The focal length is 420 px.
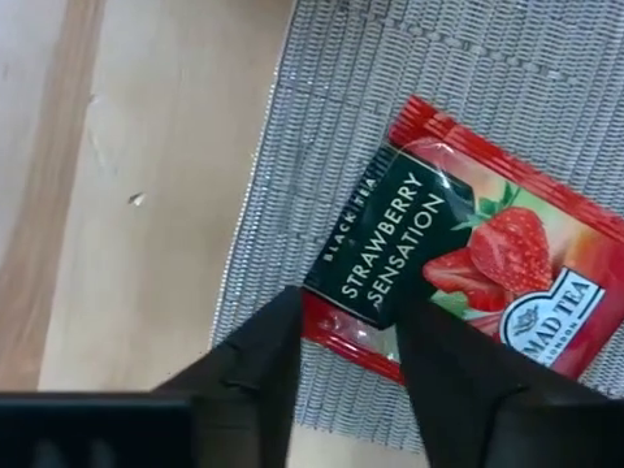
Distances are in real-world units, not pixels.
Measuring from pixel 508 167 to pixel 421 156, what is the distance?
0.071 feet

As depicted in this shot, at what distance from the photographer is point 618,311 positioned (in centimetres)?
10.5

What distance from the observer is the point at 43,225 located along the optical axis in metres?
0.100

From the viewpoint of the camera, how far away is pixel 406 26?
97 mm

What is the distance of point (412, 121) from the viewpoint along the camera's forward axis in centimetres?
9.9

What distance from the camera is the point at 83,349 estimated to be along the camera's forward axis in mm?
106

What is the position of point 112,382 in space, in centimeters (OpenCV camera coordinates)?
(-5.1, 3.8, 10.7)

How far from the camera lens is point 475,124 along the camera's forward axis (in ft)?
0.331

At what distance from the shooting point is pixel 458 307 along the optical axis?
0.103 meters

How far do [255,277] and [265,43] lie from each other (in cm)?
5.5

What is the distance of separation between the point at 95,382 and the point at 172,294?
1.22 inches

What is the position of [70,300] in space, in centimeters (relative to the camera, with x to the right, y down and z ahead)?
(-5.9, 1.6, 10.4)

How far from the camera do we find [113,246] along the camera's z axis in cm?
10.2

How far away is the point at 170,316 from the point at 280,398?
44mm

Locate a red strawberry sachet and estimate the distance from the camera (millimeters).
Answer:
(486,272), 102 millimeters
